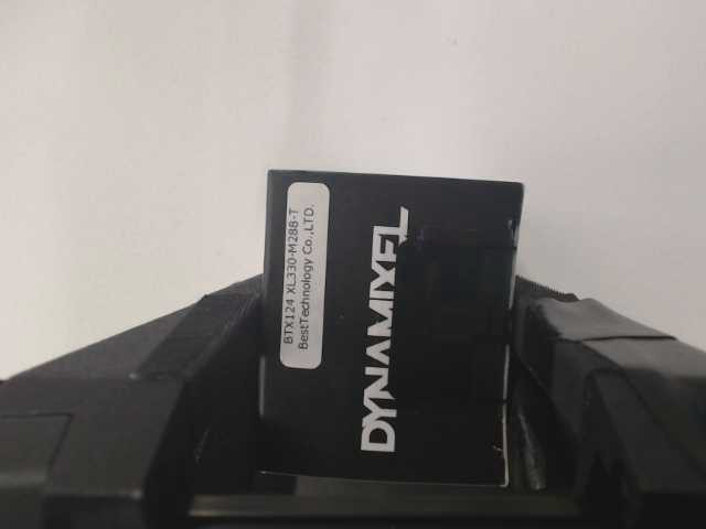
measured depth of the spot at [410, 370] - 133 millimeters.
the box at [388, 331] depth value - 133 millimeters.
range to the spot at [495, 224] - 131 millimeters.
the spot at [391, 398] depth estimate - 133 millimeters.
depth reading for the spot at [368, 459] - 133 millimeters.
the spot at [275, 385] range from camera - 135 millimeters.
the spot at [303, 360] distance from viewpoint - 135 millimeters.
